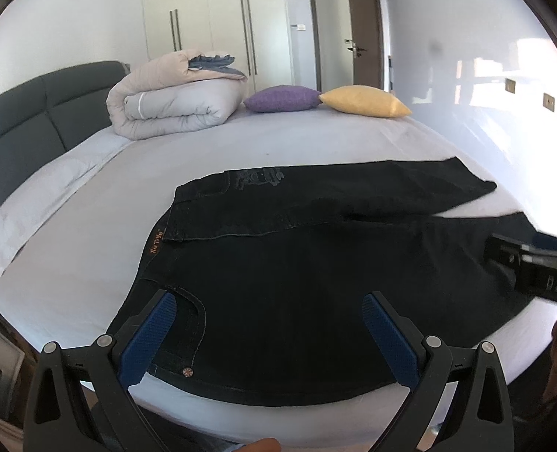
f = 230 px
**Question:** Depth of point column 403, row 58 from the viewer? No need to be exact.
**Answer:** The scene depth at point column 403, row 58 is 1.93 m.

**Question:** distance camera the bed seen at column 312, row 144
No need to be exact.
**Answer:** The distance from the camera to the bed seen at column 312, row 144 is 0.65 m.

**Question:** Quick sanity check: point column 265, row 279 more than 0.13 m out from the camera? (Y/N)
**Answer:** Y

**Question:** Tell me how far into the scene point column 327, row 72 sits, measured from the camera. No need to be exact.
**Answer:** From where the picture was taken, point column 327, row 72 is about 2.46 m away.

**Question:** How far does point column 280, row 118 lie from the point of view of this shot? No need to be exact.
**Answer:** In this image, the depth of point column 280, row 118 is roughly 0.96 m.

**Question:** What's the z-distance of point column 268, row 33 from the camera? No need to be exact.
**Answer:** The camera sees point column 268, row 33 at a depth of 1.78 m.

